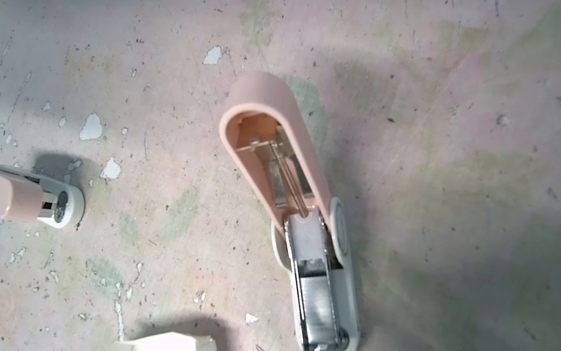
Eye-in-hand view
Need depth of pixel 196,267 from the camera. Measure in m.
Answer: It's roughly 0.168 m from the lens.
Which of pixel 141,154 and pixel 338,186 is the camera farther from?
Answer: Pixel 141,154 is deeper.
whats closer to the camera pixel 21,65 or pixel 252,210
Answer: That's pixel 252,210.
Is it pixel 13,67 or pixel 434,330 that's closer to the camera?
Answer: Looks like pixel 434,330.
